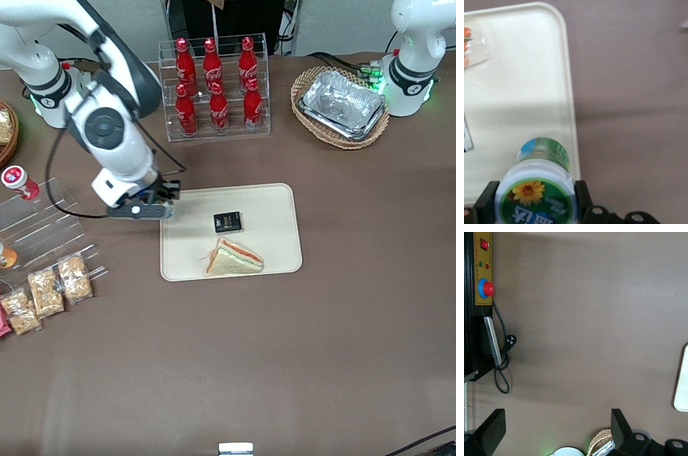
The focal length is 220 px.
[request] Hey, which is nearer the camera, point x=602, y=30 or the green gum at pixel x=537, y=206?
[reply] Pretty sure it's the green gum at pixel x=537, y=206.
[request] i need the depth for point x=668, y=160
Use mm. A rough figure will do.
[reply] I'd say 328 mm.
[request] Depth reading at point x=568, y=183? Use mm. A rough figure will do.
[reply] Approximately 137 mm.
[request] What distance is there between the green gum at pixel x=537, y=206 and point x=662, y=205? Use mm. A rough figure will do.
[reply] Approximately 276 mm.
[request] Give the depth of point x=566, y=143 relative to the camera. Use mm. A rough figure will do.
[reply] The depth is 310 mm.
[request] What's nearer the camera in this picture, point x=525, y=65 or point x=662, y=205?
[reply] Pretty sure it's point x=525, y=65.
[request] distance from point x=602, y=30 to point x=566, y=143? Use mm. A rough figure will do.
[reply] The distance is about 159 mm.
